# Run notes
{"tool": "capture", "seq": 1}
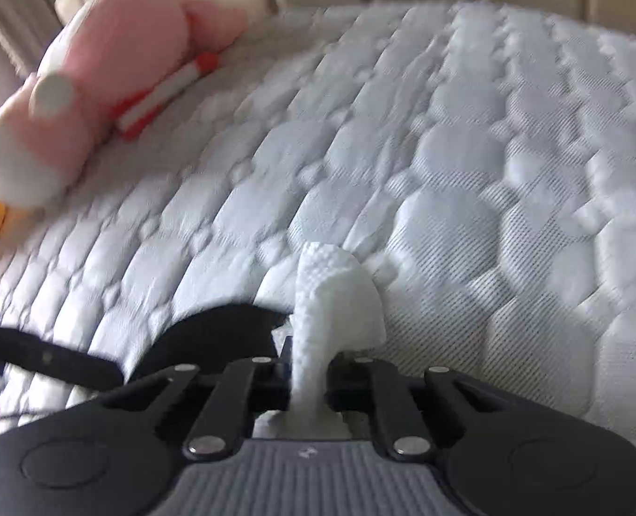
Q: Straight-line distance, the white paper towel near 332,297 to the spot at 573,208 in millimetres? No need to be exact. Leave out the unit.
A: 171
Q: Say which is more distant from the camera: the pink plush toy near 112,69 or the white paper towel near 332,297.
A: pink plush toy
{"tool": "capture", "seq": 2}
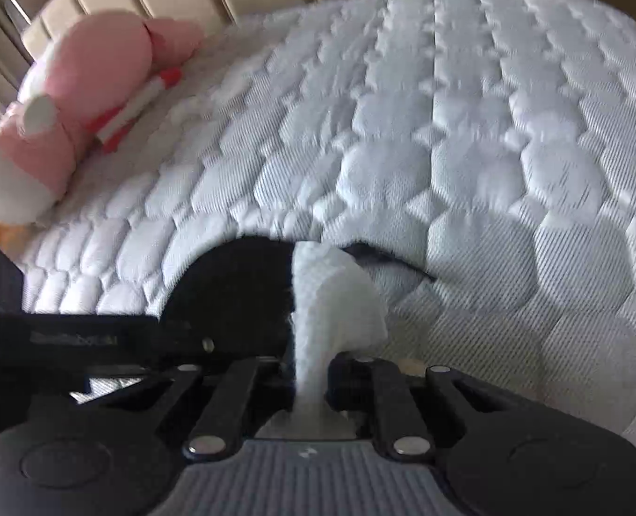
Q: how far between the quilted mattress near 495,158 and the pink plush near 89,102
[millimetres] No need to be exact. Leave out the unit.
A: 506
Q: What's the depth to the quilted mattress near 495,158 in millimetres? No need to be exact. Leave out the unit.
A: 221
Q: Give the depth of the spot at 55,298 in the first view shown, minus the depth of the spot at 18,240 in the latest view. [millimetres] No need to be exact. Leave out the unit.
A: -156
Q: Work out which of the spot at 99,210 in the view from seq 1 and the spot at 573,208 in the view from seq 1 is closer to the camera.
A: spot at 573,208 in the view from seq 1
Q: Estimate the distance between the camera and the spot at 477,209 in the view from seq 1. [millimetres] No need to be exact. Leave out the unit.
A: 195
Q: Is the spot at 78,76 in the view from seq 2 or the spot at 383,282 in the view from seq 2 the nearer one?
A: spot at 383,282 in the view from seq 2
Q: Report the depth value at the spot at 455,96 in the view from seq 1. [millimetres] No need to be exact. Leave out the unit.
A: 255
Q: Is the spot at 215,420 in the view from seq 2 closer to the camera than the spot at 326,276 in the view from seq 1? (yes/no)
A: Yes.
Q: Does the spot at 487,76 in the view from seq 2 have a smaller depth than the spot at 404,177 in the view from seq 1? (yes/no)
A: No.
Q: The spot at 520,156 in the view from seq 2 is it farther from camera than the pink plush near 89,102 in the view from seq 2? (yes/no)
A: No.
